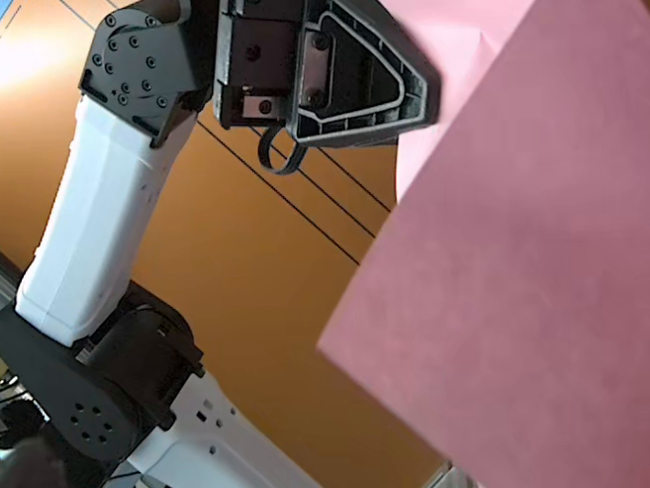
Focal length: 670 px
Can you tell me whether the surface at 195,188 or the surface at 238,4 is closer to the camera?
the surface at 238,4
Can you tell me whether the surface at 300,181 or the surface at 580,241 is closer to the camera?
the surface at 580,241
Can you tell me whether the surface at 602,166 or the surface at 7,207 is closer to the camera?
the surface at 602,166
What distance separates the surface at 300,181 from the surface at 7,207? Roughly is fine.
381mm
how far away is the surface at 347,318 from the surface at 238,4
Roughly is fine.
192mm
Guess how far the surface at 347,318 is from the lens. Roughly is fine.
93mm
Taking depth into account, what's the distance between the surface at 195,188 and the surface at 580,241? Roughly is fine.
756mm
